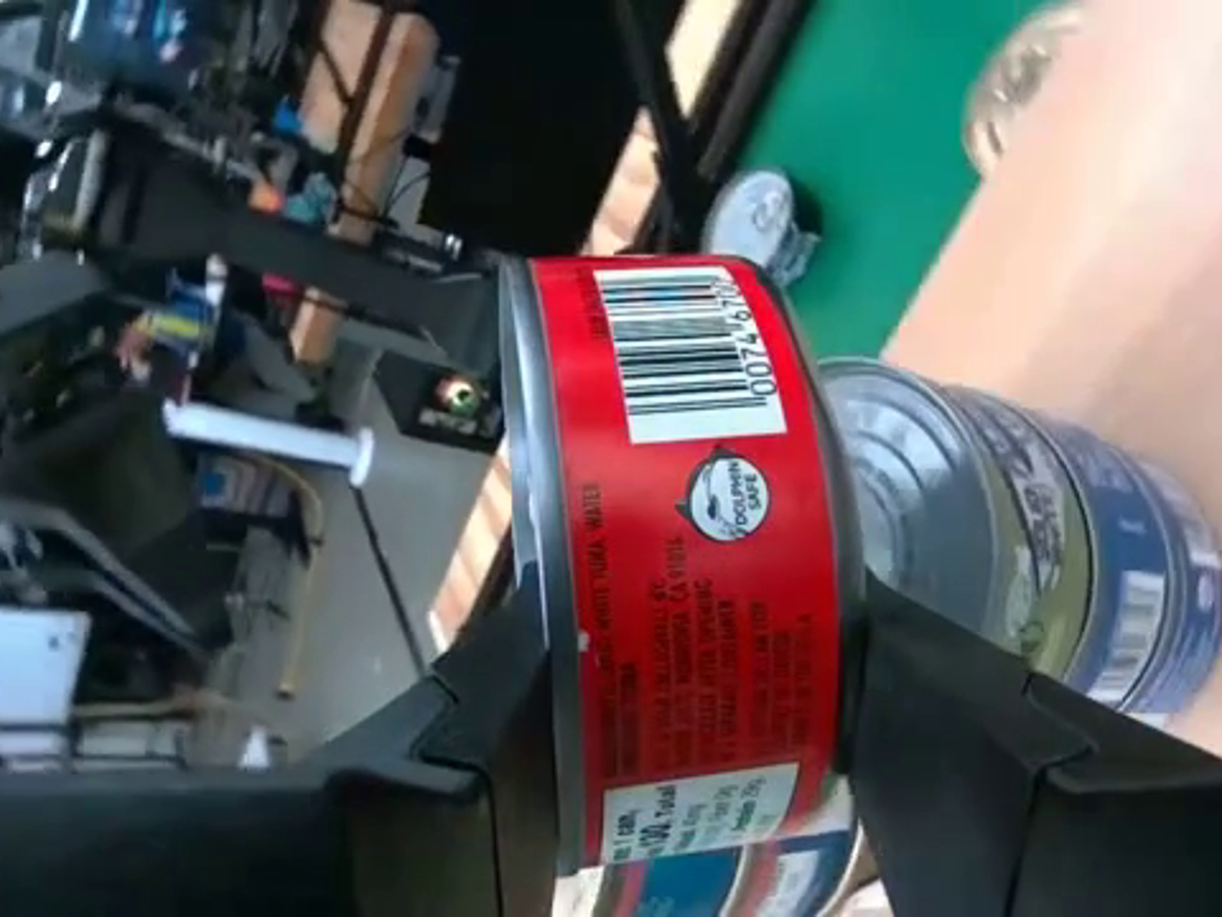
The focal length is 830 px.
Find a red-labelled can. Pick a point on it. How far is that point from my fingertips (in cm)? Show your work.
Where the fingertips would meet: pixel (698, 611), depth ~ 11.0 cm
Red-labelled can: pixel (683, 520), depth ~ 8.3 cm
Forward = object depth - fingertip depth = 8.3 - 11.0 = -2.7 cm
Right of the fingertips ~ -0.4 cm
Down from the fingertips ~ -1.4 cm
Straight-line distance = sqrt(forward**2 + right**2 + down**2) = sqrt((-2.7)**2 + (-0.4)**2 + (-1.4)**2) = 3.1 cm
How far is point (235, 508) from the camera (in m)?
4.81
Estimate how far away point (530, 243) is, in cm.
185.2
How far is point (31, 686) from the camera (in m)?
3.58
